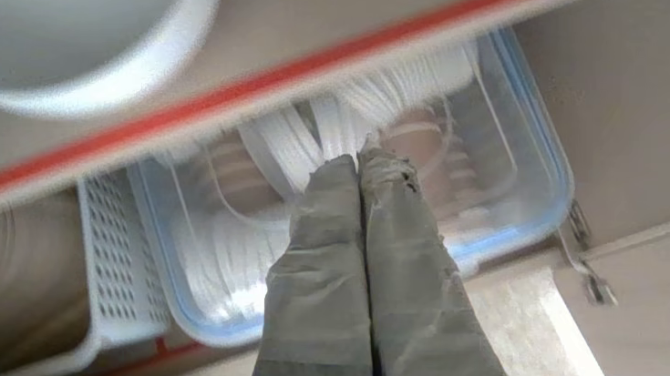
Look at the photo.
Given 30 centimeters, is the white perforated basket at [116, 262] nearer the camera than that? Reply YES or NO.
NO.

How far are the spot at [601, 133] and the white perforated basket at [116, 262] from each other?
40.8 centimeters.

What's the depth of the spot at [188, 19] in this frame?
21.5 centimeters.

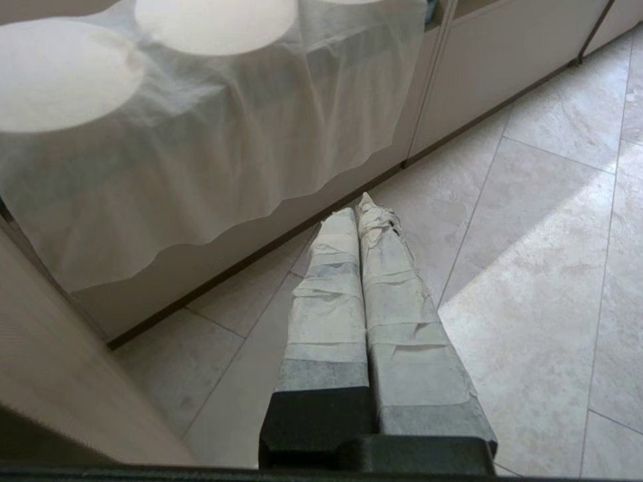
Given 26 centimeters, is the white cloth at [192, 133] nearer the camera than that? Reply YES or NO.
NO.

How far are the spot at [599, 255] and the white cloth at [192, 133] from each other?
102.8 centimeters.

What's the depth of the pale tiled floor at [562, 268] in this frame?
106.0 centimeters.

